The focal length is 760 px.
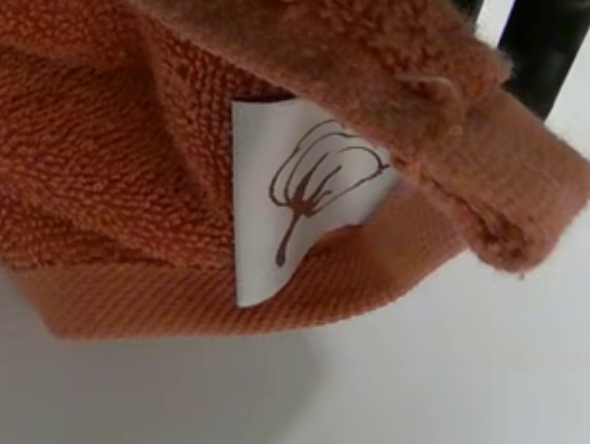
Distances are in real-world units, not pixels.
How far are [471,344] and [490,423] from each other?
0.074 feet

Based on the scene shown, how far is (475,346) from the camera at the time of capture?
0.222 m

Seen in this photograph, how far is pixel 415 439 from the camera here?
0.196 meters

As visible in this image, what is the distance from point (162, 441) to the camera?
0.160 meters

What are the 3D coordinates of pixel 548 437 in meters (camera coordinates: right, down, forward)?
(0.071, 0.061, 0.221)

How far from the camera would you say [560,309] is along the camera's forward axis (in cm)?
25.0

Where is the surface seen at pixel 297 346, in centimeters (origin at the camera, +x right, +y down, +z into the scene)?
(0.0, 3.1, 18.9)

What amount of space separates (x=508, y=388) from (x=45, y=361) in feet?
0.433

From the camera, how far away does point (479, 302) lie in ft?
0.758

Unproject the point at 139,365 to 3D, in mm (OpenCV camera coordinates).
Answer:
(-34, 31, 164)

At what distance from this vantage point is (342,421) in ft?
0.612

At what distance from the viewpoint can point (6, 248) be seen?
5.65 inches

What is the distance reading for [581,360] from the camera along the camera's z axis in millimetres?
244

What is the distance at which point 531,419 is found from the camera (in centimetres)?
22.1
